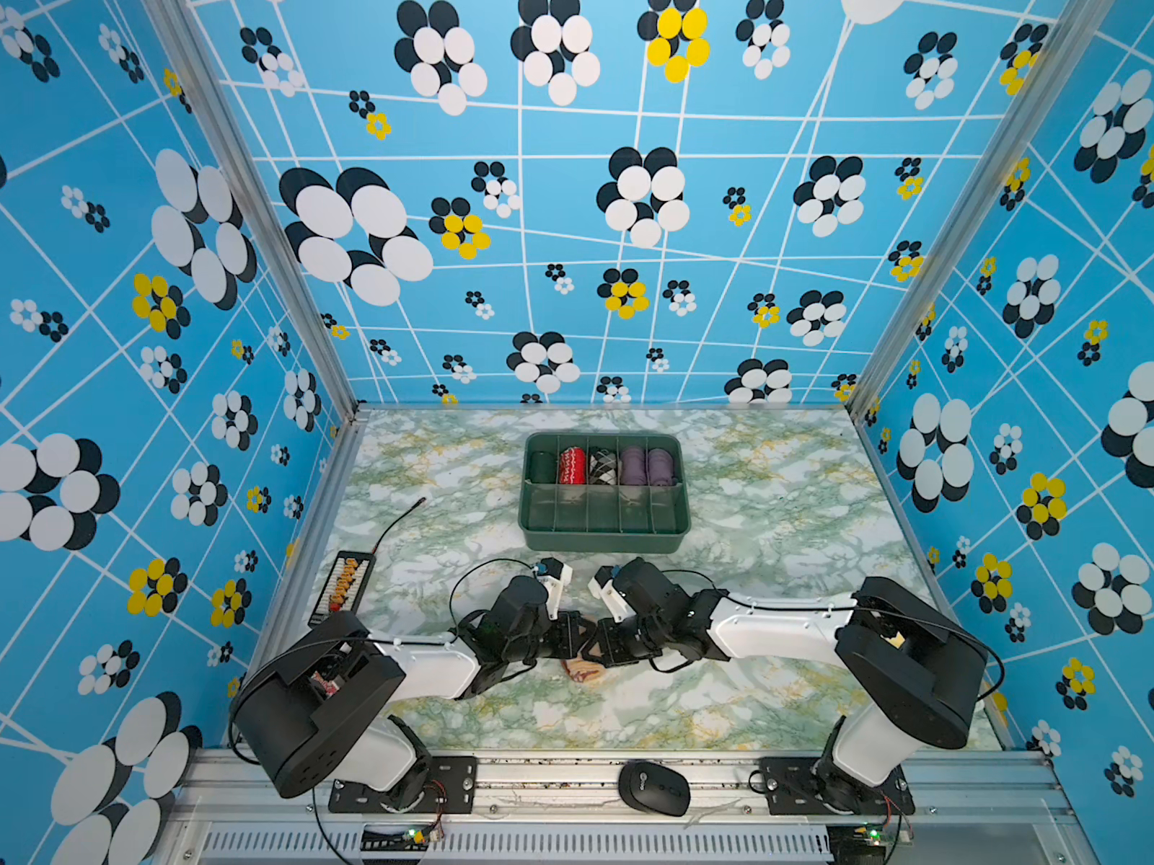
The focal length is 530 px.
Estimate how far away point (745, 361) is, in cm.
117.9
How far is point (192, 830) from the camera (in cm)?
72.2
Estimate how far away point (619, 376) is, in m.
1.212
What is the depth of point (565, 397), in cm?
125.1
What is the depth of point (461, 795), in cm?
74.2
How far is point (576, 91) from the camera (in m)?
0.790
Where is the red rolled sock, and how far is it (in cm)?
(573, 460), 104.9 cm
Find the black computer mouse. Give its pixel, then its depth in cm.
(645, 786), 72.7 cm
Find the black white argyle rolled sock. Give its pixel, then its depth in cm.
(602, 462), 104.4 cm
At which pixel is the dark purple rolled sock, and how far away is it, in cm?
(660, 460), 104.6 cm
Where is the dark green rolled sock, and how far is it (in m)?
(543, 465), 1.050 m
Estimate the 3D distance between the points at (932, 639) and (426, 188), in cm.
93.9
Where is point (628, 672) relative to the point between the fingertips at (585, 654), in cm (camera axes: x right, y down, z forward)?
7.0, 3.0, 0.2
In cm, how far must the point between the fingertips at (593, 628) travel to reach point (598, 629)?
9.9
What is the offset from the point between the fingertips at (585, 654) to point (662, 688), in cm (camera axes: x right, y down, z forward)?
12.1, 4.8, -1.4
